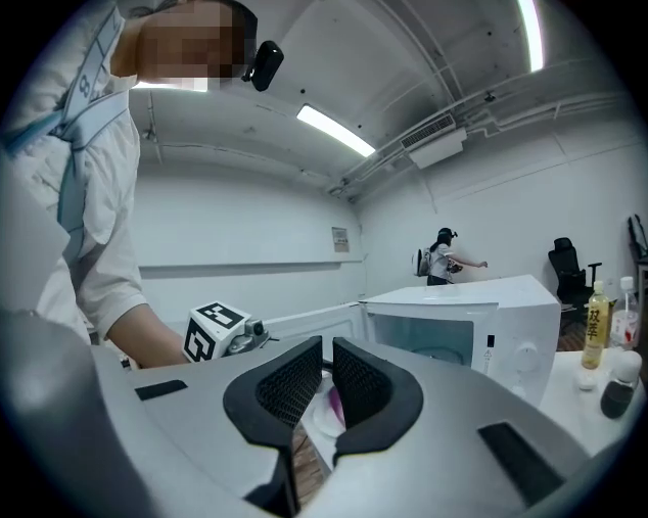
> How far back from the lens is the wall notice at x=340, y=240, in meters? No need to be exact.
It's roughly 3.27 m from the lens.
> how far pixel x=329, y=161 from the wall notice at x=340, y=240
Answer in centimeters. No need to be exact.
The distance is about 160 cm.
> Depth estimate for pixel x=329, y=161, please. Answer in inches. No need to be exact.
Around 105 in.
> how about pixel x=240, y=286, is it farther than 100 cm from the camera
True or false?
true
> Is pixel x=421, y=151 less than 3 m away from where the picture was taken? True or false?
true
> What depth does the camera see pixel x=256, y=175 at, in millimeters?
Somewhere near 2395 mm.
